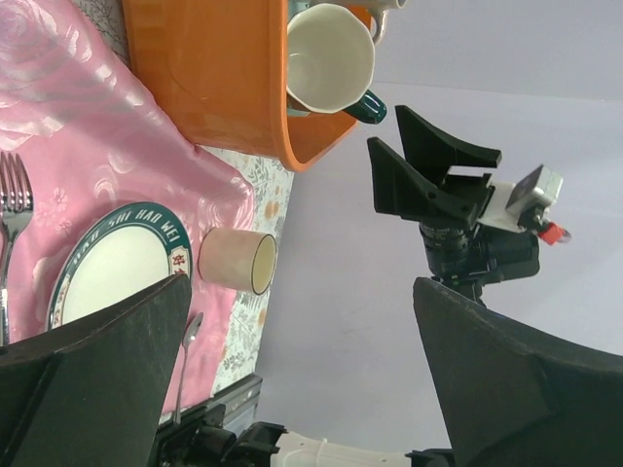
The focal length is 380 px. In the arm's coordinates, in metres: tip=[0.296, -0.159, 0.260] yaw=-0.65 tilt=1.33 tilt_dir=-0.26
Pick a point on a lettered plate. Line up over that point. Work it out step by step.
Lettered plate: pixel (139, 245)
Where the gripper would land: left of the image
Gap right in the image: about 0.172 m
Gap up in the image: about -0.112 m
Image right, in the arm's axes = (cos(yaw), sin(yaw)) = (cos(-0.65), sin(-0.65)) = (0.796, -0.605)
Image up, in the arm's axes = (-sin(yaw), cos(yaw)) = (0.605, 0.796)
Move = gap right * image right + gap up * image up = 0.172 * (0.796, -0.605) + (-0.112) * (0.605, 0.796) = (0.069, -0.193) m
New position = tip + move = (0.296, -0.159) + (0.069, -0.193) = (0.365, -0.352) m
Length of the move = sqrt(0.069^2 + (-0.193)^2) = 0.205 m
Lined up before moving (within 0.02 m)? 0.205 >= 0.02, so no
